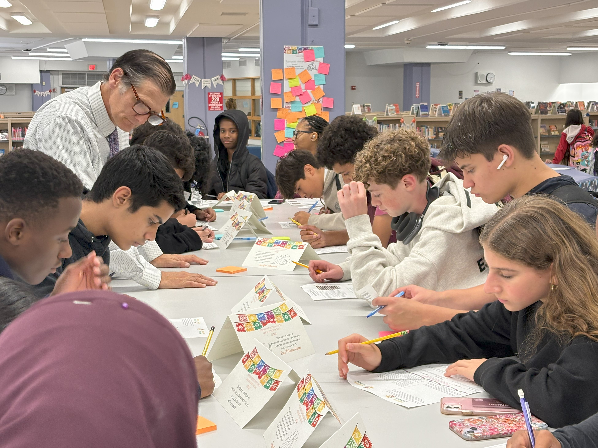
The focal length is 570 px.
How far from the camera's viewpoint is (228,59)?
1799cm

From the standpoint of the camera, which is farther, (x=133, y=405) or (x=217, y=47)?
(x=217, y=47)

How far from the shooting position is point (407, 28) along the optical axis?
36.6ft

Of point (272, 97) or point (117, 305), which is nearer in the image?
point (117, 305)

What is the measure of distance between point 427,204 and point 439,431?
1082mm

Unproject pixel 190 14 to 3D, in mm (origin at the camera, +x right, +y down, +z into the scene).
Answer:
(-1692, -3278, 8835)

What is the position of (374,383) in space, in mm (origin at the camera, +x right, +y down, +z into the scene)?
(181, 385, 1370)

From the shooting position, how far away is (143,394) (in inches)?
14.4

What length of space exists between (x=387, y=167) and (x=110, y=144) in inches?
54.2

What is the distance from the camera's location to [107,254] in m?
2.07

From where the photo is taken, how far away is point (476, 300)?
71.3 inches

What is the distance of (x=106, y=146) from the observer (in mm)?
2610

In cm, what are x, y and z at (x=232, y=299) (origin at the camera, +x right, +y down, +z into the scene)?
(-24, 28, 211)

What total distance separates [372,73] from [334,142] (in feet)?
53.2

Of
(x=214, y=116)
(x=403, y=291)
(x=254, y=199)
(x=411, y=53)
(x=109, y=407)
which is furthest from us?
(x=411, y=53)

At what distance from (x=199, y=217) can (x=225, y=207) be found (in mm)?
779

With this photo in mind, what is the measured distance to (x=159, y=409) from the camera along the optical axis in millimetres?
374

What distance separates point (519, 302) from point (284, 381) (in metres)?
0.57

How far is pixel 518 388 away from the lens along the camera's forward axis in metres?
1.19

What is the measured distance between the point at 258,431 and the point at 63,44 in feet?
48.5

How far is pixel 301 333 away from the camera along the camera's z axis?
157 centimetres

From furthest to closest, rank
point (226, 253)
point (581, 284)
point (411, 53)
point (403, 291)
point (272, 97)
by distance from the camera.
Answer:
point (411, 53) > point (272, 97) > point (226, 253) > point (403, 291) > point (581, 284)

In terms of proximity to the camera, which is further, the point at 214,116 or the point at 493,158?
the point at 214,116
